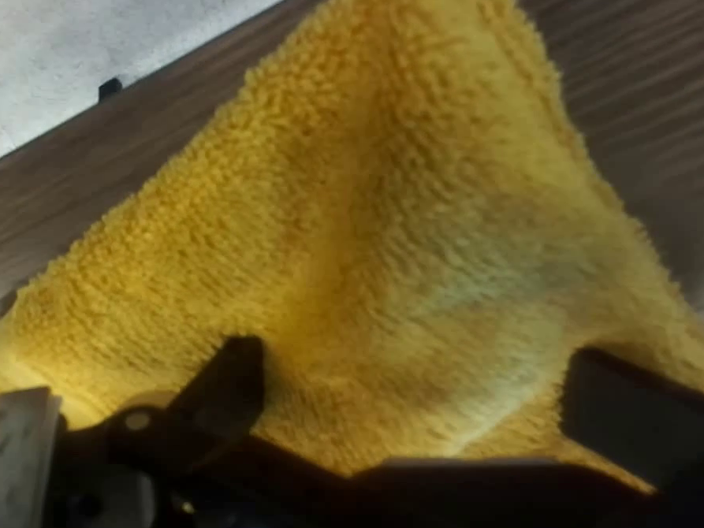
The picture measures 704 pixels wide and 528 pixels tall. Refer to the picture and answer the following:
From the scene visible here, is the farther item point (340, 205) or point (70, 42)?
point (70, 42)

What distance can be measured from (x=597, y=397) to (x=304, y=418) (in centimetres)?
6.4

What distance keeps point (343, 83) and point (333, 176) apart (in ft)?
0.063

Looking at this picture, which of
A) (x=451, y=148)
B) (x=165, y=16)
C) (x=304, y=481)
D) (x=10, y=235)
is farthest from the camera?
(x=165, y=16)

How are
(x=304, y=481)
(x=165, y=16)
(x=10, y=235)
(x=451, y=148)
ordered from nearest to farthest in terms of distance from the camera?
(x=304, y=481) < (x=451, y=148) < (x=10, y=235) < (x=165, y=16)

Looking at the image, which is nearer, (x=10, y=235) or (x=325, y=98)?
(x=325, y=98)

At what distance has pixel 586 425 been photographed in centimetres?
12.8

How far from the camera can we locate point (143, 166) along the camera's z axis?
143 millimetres

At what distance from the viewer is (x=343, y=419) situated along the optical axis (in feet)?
0.447

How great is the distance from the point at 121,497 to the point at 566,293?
96 millimetres

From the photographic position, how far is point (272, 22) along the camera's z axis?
13.4 cm

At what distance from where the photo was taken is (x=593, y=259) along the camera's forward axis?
12.6cm

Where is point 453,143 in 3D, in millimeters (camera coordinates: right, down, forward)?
(20, -24, 117)

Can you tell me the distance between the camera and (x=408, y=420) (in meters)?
0.134

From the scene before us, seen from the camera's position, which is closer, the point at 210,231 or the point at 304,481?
the point at 304,481

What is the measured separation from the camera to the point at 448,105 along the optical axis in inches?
4.54

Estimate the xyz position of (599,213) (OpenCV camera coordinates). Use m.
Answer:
(0.051, -0.011, 0.124)

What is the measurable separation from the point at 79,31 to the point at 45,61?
71mm

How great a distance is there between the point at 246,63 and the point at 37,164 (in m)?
0.060

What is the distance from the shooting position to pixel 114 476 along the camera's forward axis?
91mm

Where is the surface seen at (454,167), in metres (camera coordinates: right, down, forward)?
(0.020, -0.019, 0.118)

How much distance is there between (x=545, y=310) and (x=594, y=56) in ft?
0.191

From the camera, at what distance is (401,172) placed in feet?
0.394
